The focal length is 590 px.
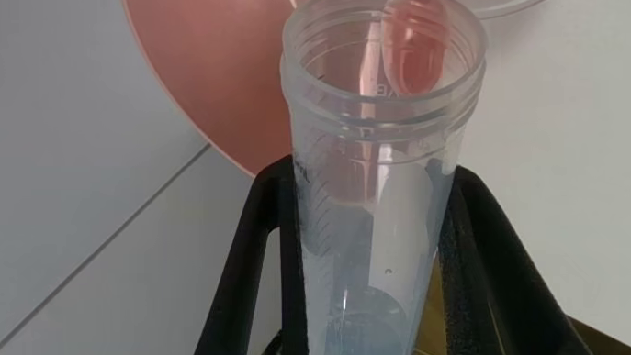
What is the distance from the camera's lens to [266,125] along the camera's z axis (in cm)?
30.2

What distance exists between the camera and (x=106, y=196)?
391 mm

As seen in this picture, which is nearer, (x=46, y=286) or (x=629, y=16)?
(x=629, y=16)

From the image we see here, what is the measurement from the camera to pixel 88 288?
408 millimetres

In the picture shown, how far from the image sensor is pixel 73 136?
1.139ft

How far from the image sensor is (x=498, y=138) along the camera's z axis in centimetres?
29.6

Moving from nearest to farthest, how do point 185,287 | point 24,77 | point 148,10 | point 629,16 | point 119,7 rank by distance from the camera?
point 629,16
point 148,10
point 24,77
point 119,7
point 185,287

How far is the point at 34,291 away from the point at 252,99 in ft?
0.629

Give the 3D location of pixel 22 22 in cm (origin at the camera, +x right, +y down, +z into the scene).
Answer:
(-14.4, -7.6, 29.3)

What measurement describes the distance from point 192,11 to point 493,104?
15.0 centimetres

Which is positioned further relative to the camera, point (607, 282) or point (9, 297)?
point (9, 297)

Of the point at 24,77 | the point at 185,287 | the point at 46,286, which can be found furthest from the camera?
the point at 185,287

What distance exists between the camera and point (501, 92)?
0.277 meters

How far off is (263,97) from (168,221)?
196 mm

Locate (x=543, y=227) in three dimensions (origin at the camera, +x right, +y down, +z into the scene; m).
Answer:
(0.123, 0.027, 0.319)

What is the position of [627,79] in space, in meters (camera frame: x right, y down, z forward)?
(0.125, -0.039, 0.236)

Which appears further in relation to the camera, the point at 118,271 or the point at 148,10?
the point at 118,271

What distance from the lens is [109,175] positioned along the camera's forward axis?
38.6 cm

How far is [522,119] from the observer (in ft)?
0.919

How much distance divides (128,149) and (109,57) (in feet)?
0.220

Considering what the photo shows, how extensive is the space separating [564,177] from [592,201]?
0.060 ft

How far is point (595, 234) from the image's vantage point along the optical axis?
0.985 feet

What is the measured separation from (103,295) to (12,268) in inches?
3.56
